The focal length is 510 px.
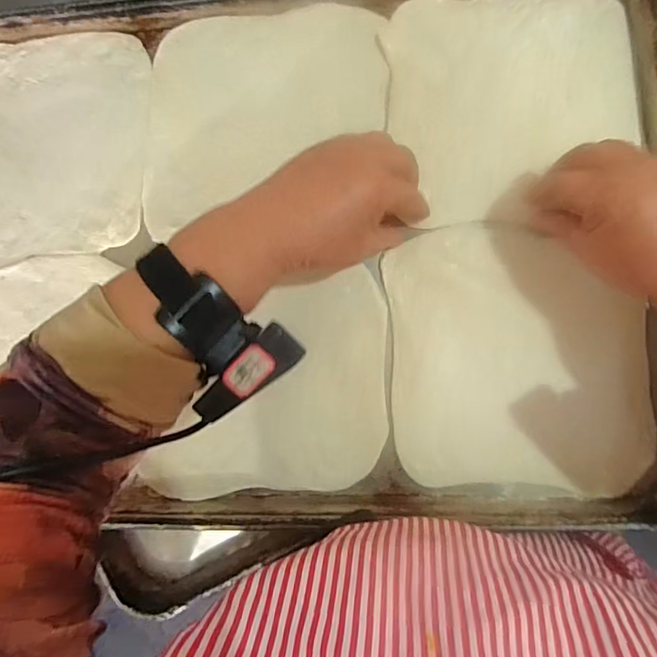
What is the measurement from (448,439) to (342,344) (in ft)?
0.338

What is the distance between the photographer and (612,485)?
0.354 m

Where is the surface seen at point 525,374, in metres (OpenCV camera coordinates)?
(0.144, 0.032, 0.364)

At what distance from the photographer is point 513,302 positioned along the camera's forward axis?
36.3cm

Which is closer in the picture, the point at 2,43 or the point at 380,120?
the point at 380,120

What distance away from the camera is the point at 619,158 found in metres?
0.276

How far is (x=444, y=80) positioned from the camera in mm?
367

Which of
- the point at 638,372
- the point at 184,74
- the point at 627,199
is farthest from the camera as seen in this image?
the point at 184,74

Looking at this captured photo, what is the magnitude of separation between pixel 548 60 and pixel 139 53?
331mm

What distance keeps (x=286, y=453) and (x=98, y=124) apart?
1.009 feet

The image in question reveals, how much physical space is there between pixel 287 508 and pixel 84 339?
7.81 inches

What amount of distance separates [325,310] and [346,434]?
0.306 feet

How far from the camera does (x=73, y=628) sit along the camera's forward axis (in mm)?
226

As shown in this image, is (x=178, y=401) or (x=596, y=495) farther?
(x=596, y=495)

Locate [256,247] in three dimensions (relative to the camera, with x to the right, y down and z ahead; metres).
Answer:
(-0.039, -0.046, 0.281)

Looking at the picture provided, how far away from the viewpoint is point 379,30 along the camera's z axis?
1.221 feet

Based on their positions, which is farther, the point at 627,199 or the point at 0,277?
the point at 0,277

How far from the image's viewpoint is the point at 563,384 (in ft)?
1.178

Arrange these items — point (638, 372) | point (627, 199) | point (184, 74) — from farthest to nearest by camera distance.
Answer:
point (184, 74) > point (638, 372) > point (627, 199)

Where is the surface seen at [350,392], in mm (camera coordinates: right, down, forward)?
(18, 46, 387)

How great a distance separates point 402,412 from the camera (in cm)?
38.0

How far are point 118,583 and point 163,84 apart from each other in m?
0.403

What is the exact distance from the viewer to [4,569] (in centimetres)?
22.3
